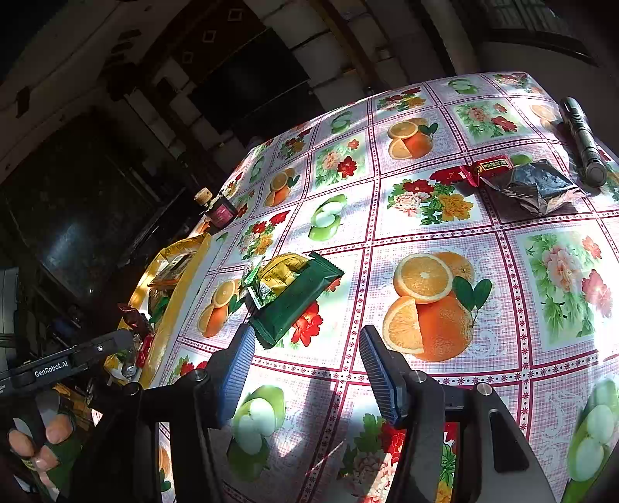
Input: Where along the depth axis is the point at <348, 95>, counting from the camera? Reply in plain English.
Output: The camera sees the point at <348, 95> at a depth of 1.82 m.
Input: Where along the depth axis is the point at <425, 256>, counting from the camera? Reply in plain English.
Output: The camera sees the point at <425, 256> at a depth of 0.18 m.
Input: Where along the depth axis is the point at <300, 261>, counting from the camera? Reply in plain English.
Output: The camera sees the point at <300, 261> at a depth of 0.23 m.
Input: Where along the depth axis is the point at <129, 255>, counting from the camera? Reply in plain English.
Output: The camera sees the point at <129, 255> at a depth of 1.53 m.
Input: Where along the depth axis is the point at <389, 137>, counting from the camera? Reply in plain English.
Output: The camera sees the point at <389, 137> at a depth of 0.29 m.
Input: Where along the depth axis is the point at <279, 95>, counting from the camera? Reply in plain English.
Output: The camera sees the point at <279, 95> at a depth of 1.92 m.
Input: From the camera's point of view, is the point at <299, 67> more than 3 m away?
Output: nope
